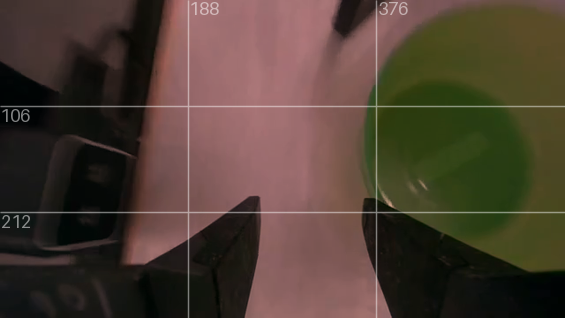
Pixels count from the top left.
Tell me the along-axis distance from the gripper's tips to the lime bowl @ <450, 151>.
roughly 0.048 metres

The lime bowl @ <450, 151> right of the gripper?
yes

